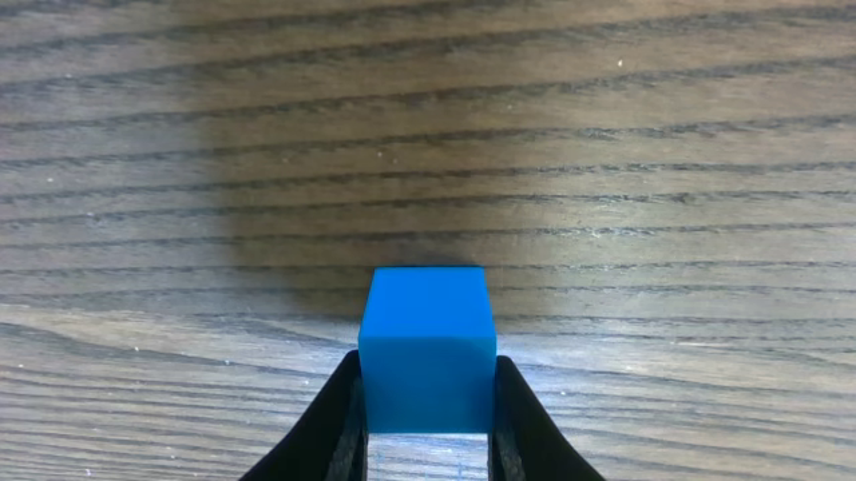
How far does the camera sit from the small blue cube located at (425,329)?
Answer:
8 cm
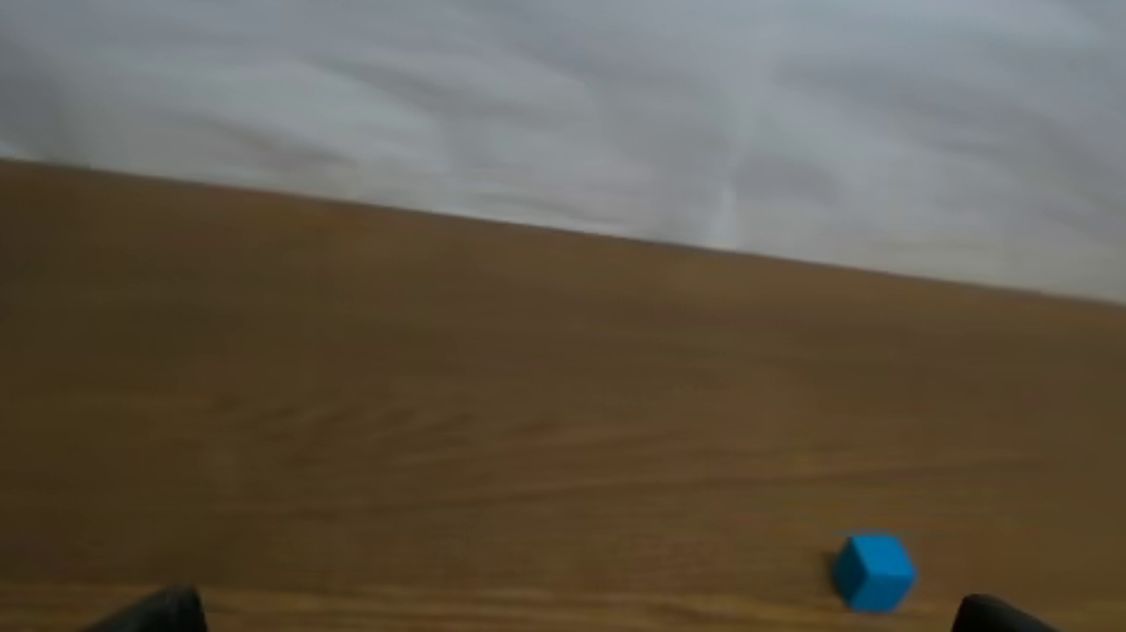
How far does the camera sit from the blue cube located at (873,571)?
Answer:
37 cm
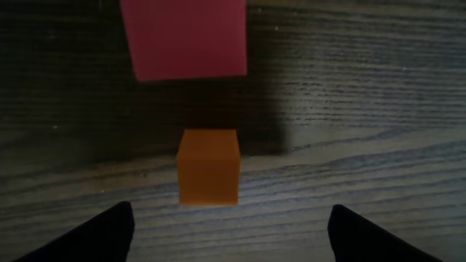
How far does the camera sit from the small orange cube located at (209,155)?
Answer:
9 cm
